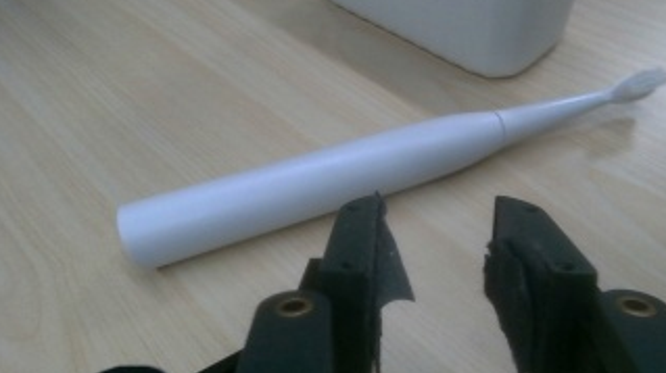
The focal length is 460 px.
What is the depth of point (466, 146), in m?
0.185
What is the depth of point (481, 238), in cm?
17.7
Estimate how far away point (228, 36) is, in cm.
26.1
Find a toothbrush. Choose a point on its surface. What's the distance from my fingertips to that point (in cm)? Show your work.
Where the fingertips would meet: pixel (431, 228), depth ≈ 11.2 cm
Toothbrush: pixel (180, 224), depth ≈ 16.6 cm
Forward = object depth − fingertip depth = 16.6 − 11.2 = 5.4 cm
Right of the fingertips ≈ -8.8 cm
Down from the fingertips ≈ 0.2 cm
Total distance = √(forward² + right² + down²) = √(5.4² + (-8.8)² + 0.2²) = 10.3 cm
